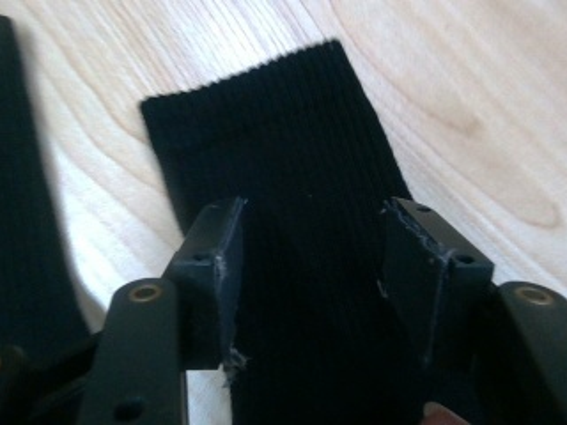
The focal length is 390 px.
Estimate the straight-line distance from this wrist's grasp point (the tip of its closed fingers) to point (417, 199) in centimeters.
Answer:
4.3

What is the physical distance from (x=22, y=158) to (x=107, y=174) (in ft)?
0.084

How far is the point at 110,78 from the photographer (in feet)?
0.425

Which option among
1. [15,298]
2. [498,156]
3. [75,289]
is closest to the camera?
[15,298]

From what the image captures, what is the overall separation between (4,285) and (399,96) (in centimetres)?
13.4

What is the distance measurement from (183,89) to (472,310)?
0.110 meters

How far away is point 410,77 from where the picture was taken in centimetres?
14.1

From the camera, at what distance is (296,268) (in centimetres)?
10.1

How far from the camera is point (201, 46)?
0.135 m

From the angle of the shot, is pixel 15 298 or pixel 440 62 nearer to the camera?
pixel 15 298

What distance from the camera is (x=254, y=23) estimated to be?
0.139 m

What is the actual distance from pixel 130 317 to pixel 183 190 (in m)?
0.066

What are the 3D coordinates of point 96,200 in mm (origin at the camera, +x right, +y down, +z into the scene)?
(-59, -4, 121)

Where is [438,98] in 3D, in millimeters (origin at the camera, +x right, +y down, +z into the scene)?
(56, -41, 140)

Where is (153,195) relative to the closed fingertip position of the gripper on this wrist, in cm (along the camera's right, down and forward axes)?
(-4.8, -1.2, 1.0)

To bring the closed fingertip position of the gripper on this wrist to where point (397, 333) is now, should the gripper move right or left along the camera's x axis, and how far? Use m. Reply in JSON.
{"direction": "right", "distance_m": 0.023}

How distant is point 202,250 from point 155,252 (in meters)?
0.052

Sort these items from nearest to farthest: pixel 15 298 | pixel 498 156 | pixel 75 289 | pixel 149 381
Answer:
pixel 149 381 → pixel 15 298 → pixel 75 289 → pixel 498 156

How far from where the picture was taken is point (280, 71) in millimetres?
133

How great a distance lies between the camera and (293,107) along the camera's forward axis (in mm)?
115

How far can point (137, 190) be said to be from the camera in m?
0.123

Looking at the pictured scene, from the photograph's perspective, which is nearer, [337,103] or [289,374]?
[289,374]

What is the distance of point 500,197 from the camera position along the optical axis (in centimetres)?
13.4

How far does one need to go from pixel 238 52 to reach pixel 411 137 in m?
0.068

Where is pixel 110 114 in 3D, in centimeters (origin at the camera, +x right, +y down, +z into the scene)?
(-5.8, -3.3, 12.7)

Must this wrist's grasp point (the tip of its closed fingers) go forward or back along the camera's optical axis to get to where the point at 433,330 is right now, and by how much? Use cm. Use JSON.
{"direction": "back", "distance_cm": 3.9}
